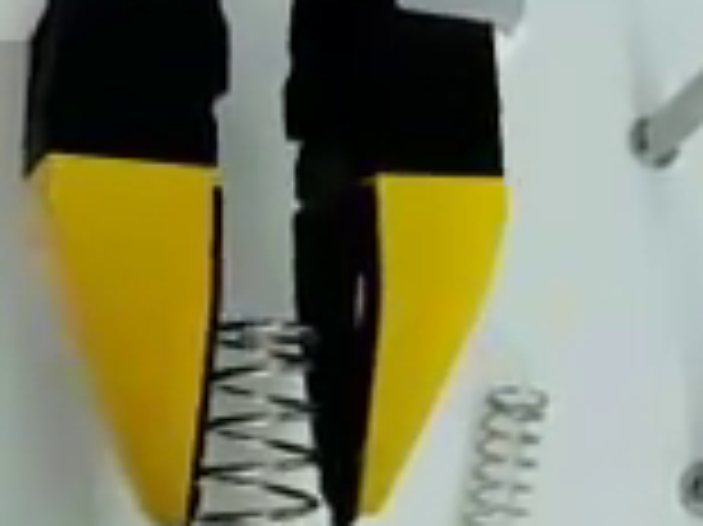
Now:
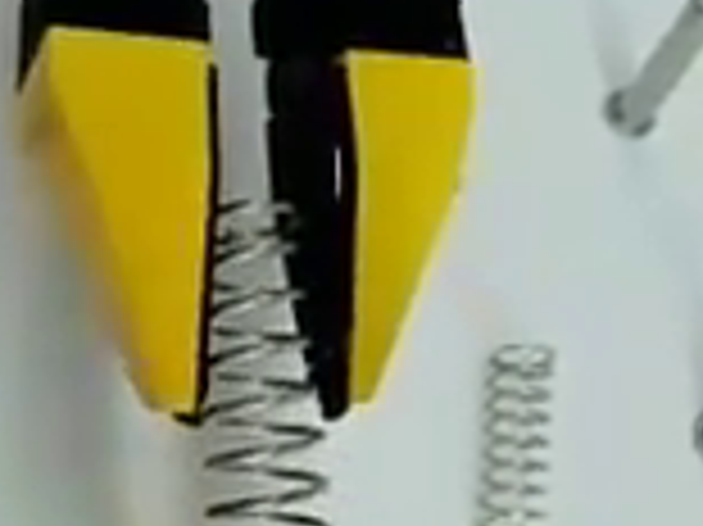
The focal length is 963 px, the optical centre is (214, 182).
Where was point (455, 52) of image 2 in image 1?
[491, 168]
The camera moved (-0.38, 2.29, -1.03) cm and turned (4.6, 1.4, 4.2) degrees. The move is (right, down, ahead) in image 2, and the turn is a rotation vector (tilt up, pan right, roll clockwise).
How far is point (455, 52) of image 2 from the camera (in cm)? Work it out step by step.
Match in image 1: (491, 168)
Lens distortion: too large to triangulate
Estimated depth ≈ 13.4 cm
